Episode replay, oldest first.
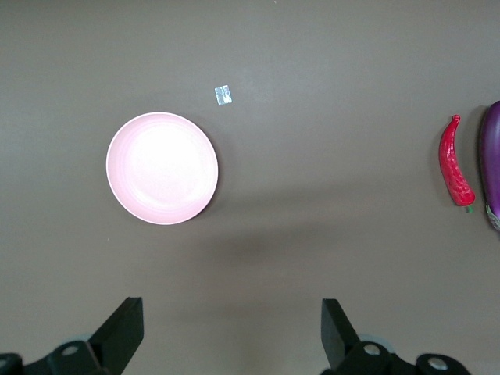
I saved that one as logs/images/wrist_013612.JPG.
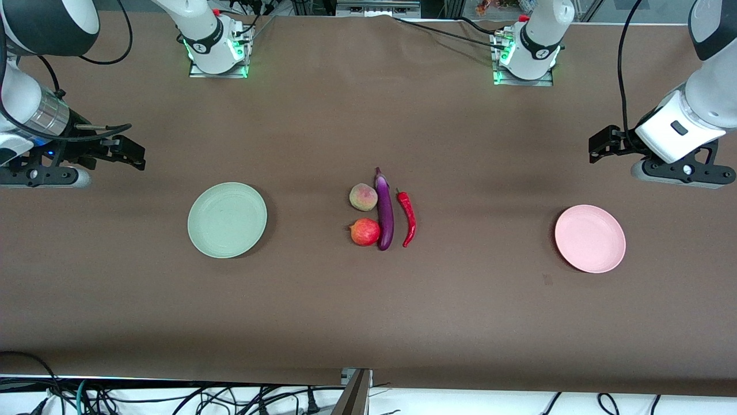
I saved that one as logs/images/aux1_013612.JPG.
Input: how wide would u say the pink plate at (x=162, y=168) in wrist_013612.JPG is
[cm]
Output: 19.5
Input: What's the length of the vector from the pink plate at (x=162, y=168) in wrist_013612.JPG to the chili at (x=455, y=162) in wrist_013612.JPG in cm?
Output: 51.5
